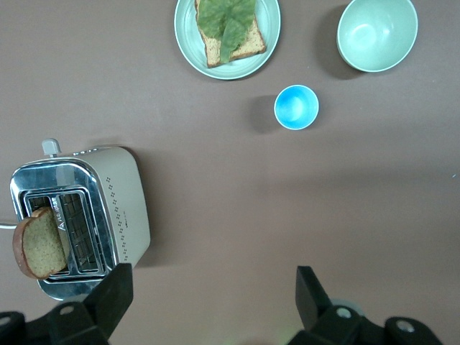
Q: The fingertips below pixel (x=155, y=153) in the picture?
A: Yes.
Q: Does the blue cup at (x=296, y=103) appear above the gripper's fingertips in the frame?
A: Yes.
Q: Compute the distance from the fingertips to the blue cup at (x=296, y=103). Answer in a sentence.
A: From the end effector fingertips to the blue cup at (x=296, y=103) it is 17.7 in.
